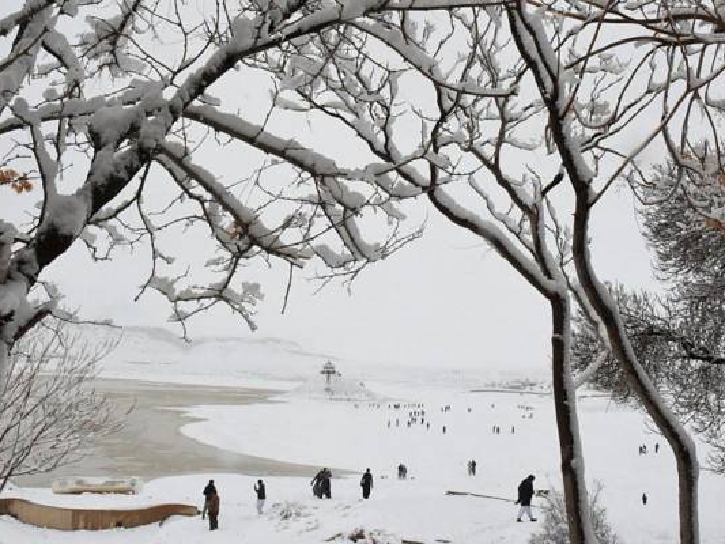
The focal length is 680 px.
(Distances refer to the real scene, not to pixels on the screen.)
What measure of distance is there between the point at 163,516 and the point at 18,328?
700 inches

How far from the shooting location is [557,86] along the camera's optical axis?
3058 mm

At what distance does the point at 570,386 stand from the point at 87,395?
14.0m

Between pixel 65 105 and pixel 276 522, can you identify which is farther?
pixel 276 522

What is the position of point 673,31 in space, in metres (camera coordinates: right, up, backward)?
(0.73, 0.57, -1.62)

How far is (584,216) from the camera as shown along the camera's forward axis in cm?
328

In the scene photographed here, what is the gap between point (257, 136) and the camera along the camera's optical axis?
3.60 metres

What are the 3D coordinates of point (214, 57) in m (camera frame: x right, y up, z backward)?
(-0.67, 0.97, -3.07)

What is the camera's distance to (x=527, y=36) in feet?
10.7

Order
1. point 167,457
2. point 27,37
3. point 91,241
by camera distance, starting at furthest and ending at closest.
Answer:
1. point 167,457
2. point 91,241
3. point 27,37

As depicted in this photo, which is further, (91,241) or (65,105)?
(91,241)

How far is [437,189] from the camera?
13.6ft

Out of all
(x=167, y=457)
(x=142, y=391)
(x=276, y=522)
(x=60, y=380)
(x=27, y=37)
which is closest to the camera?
(x=27, y=37)

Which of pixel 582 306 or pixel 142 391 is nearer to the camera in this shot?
pixel 582 306

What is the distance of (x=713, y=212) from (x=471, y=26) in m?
1.80

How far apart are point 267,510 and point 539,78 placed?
18.2 metres

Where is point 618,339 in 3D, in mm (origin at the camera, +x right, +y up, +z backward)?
(1337, -352, -3588)

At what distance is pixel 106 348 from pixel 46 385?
1.78m

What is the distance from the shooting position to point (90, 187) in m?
2.91

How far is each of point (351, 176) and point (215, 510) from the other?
15.0m

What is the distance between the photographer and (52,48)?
381cm

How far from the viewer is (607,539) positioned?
13.1 meters

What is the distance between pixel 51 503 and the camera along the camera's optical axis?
17.6 meters
